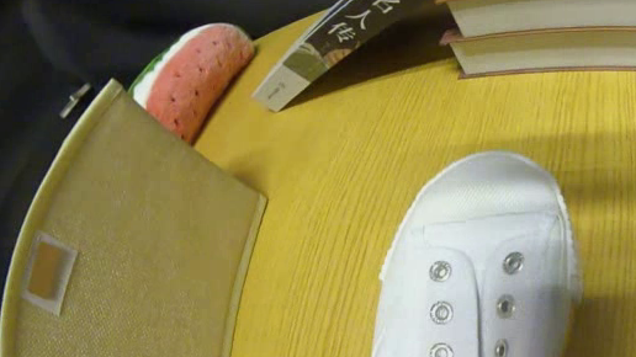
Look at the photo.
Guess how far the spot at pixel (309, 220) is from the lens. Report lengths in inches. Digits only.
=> 12.0
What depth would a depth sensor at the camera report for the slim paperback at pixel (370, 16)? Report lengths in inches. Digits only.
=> 11.3
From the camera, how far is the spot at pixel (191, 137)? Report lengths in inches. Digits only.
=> 22.8
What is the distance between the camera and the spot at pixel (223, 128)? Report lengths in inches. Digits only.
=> 21.9
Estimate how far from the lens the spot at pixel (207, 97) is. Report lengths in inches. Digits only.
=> 23.5
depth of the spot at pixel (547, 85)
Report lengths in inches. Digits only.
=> 9.5
